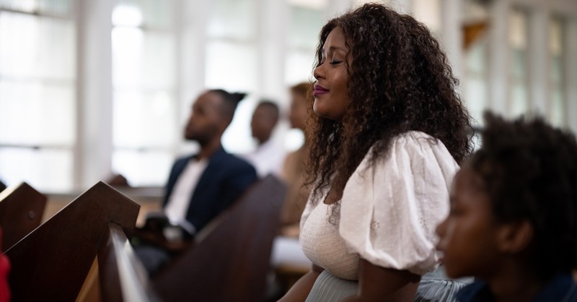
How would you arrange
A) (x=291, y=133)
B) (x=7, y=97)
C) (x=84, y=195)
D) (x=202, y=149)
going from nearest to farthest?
(x=84, y=195) < (x=202, y=149) < (x=7, y=97) < (x=291, y=133)

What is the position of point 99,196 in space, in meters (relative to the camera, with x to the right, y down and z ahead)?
(-0.42, 0.10, 1.74)

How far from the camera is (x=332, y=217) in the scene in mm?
1900

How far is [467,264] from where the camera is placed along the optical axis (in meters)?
1.17

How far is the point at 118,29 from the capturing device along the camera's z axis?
25.2 ft

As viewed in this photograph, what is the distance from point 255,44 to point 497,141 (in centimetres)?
780

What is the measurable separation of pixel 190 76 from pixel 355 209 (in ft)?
21.3

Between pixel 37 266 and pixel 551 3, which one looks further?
pixel 551 3

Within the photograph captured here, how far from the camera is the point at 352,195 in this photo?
69.2 inches

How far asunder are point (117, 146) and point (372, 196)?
6271 mm

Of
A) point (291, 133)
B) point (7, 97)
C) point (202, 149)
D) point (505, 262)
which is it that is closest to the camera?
point (505, 262)

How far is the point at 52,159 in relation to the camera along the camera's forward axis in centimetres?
731

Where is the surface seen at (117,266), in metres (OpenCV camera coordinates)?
(-0.29, 0.19, 1.29)

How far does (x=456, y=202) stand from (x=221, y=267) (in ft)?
2.33

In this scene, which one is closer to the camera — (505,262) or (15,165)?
(505,262)

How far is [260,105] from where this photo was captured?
7.00 metres

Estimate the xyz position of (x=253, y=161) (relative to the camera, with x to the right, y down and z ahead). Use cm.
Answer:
(-30, 9, 654)

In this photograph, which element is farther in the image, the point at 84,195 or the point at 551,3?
the point at 551,3

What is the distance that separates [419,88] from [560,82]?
12787mm

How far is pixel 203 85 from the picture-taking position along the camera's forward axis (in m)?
8.10

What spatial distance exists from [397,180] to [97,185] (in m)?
0.66

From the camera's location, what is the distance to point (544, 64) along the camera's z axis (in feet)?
42.7

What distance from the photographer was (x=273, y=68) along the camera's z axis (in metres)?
8.85
